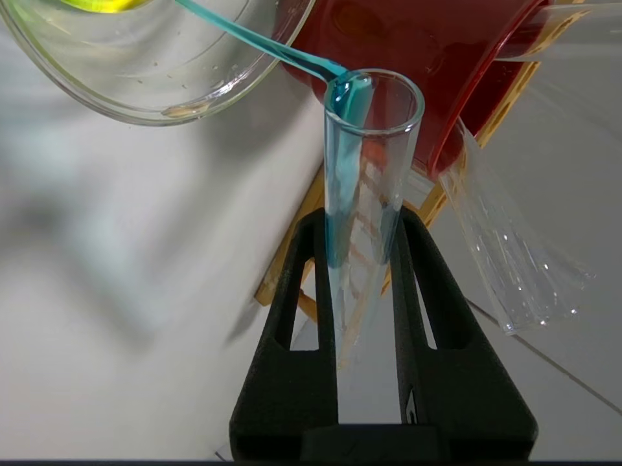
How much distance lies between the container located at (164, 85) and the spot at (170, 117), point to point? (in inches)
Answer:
Around 0.5 inches.
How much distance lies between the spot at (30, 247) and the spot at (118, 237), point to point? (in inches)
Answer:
Around 1.5 inches.
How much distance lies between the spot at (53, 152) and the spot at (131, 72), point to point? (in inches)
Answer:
Around 1.4 inches.
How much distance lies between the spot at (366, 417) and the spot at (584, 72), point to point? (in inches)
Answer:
Around 19.6 inches.
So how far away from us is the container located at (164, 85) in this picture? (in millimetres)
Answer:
Around 116 millimetres.
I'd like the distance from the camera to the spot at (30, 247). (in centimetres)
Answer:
Around 14.8 centimetres.
